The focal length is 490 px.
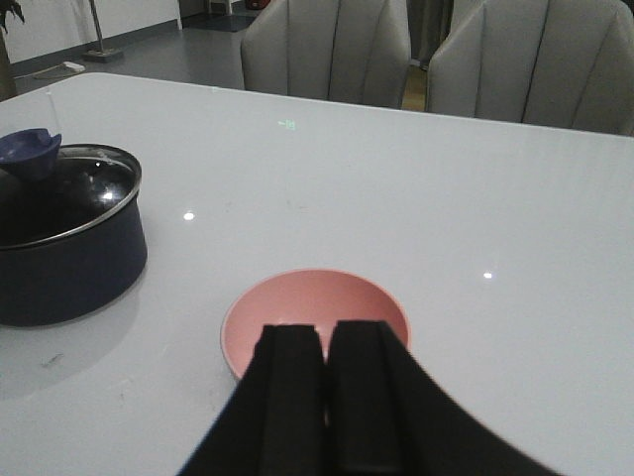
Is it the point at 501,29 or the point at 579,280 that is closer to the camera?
the point at 579,280

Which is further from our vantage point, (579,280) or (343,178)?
(343,178)

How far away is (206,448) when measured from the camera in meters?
0.07

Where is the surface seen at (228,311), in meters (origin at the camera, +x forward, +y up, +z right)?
(0.367, -0.064, -0.065)

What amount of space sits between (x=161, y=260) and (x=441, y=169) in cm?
40.4

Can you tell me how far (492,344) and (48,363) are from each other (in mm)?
366

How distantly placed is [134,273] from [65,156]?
148 millimetres

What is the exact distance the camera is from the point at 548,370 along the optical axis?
39.1cm

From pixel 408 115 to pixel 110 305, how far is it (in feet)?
2.03

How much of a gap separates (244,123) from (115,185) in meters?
0.42

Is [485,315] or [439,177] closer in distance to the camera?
[485,315]

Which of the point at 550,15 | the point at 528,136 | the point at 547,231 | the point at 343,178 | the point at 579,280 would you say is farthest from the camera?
the point at 550,15

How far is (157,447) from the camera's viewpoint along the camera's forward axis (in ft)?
1.10

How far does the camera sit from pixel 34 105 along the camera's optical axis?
914 millimetres

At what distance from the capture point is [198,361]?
0.40 metres

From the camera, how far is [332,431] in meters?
0.08

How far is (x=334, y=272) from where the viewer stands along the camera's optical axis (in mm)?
411

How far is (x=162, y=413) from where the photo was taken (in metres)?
0.36

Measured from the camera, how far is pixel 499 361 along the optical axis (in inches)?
15.68

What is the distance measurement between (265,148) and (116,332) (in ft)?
1.34

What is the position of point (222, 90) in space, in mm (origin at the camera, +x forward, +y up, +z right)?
(1000, 277, -188)

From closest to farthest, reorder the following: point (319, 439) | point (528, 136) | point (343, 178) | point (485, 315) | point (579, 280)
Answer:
point (319, 439)
point (485, 315)
point (579, 280)
point (343, 178)
point (528, 136)

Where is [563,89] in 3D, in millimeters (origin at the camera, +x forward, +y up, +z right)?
(1161, 322, 587)
